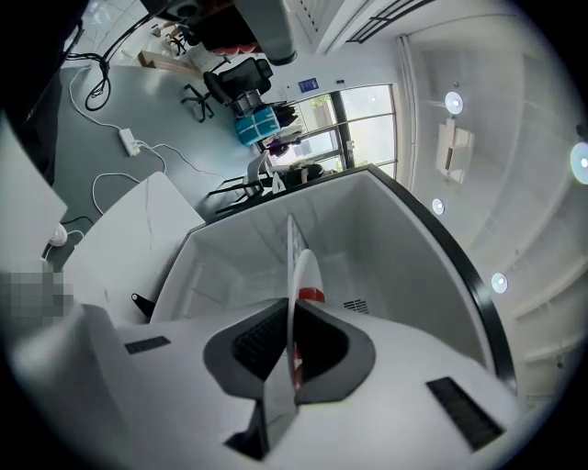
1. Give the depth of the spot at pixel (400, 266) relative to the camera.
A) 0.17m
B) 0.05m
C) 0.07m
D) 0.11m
A
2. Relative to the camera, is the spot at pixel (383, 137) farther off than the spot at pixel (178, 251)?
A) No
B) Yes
B
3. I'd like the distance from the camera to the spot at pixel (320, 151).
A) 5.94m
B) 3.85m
B
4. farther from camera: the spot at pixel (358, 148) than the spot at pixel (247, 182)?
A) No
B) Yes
B
